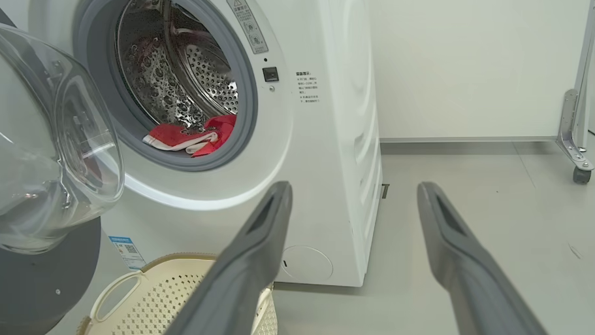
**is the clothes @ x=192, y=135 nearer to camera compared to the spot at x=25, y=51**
no

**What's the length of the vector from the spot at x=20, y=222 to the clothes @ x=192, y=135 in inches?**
13.3 in

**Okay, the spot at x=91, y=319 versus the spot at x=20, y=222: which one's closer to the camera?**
the spot at x=20, y=222

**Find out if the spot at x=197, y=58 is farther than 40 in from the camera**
no

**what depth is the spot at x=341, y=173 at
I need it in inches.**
21.1 in

